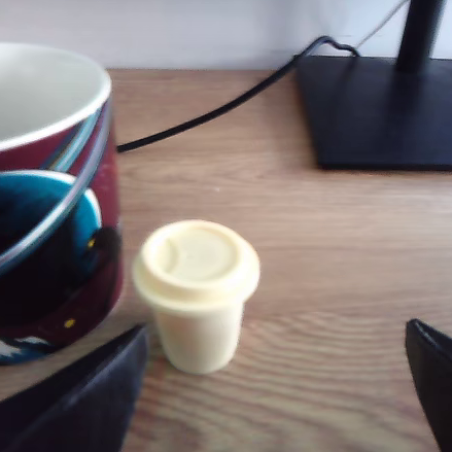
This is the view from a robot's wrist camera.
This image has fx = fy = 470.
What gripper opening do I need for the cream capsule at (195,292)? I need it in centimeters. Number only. 3.5
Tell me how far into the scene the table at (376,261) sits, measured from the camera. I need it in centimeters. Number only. 20.5
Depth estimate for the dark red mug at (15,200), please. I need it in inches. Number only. 4.6
